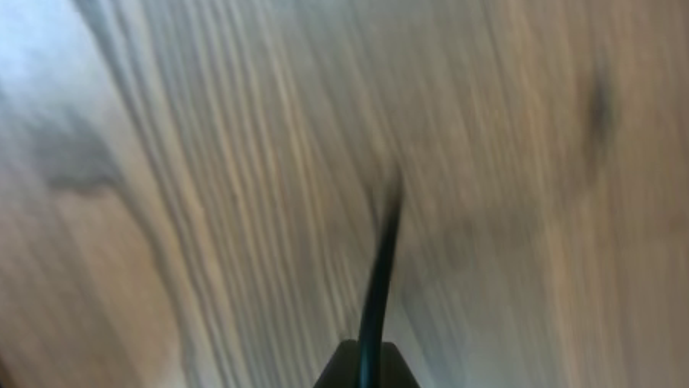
Q: Depth of the surface at 523,261 from the viewer (mm)? Roughly is fine. Format: JSON
A: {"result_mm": 315}
Q: The surface at 0,5 or the surface at 582,341: which one is farther away from the camera? Format: JSON
A: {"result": "surface at 582,341"}
Q: Measure the surface at 523,261 to the surface at 318,52, straight line. In mm, please. Roughly is fine. Format: JSON
A: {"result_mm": 183}
Q: Please tell me the depth of the surface at 203,237 as seen from the camera. In mm, please. Roughly is fine. Format: JSON
A: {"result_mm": 304}
